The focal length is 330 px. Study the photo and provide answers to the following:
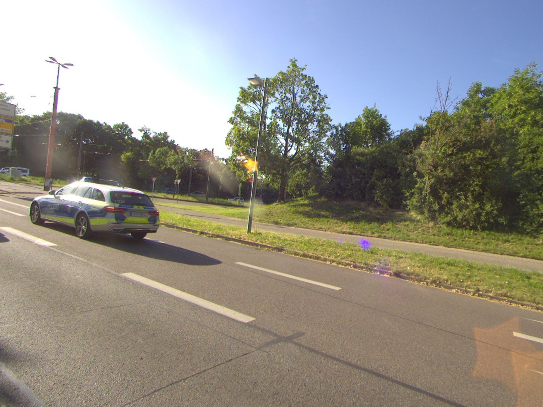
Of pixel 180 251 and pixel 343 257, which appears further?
pixel 343 257

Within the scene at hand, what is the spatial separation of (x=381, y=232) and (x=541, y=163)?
8.05 meters

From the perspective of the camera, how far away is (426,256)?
429 inches

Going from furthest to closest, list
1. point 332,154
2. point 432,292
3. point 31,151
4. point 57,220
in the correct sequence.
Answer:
point 31,151 → point 332,154 → point 57,220 → point 432,292

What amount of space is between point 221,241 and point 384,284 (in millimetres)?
6449

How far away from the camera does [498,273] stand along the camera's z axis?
348 inches

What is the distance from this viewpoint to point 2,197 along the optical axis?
21147 millimetres

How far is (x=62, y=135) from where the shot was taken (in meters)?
69.7

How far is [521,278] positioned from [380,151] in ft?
50.6

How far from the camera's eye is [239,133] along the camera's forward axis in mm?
25158

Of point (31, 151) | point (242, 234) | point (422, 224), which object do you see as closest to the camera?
point (242, 234)

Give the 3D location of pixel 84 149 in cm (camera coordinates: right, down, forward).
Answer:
(-3768, -1042, 7099)

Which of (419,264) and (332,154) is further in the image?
(332,154)

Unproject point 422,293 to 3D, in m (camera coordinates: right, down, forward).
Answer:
(3.47, 1.98, 7.39)

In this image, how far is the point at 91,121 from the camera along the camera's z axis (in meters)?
72.7

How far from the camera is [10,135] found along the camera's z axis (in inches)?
1060

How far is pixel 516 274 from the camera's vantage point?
8.79m

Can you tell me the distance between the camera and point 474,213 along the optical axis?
16200 mm

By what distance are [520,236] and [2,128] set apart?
3431 cm

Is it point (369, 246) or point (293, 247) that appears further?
point (369, 246)

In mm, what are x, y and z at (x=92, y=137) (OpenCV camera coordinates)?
(-37052, -13166, 72669)

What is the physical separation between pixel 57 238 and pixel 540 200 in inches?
755

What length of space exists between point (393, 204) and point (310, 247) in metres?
11.2
